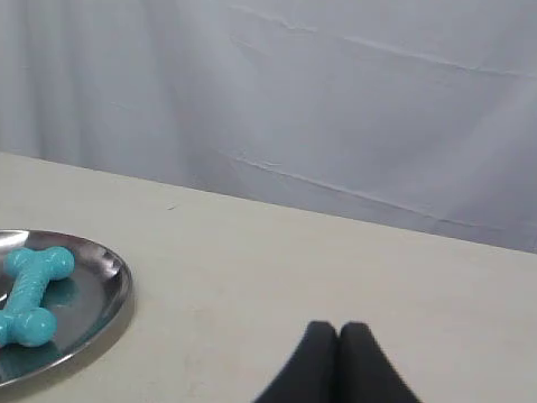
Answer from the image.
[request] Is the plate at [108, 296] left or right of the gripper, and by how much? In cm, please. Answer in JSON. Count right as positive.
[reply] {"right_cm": -19.4}
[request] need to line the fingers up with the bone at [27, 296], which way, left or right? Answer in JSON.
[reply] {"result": "left"}
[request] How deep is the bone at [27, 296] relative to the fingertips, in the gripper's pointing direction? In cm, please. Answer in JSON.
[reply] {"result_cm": 31.7}
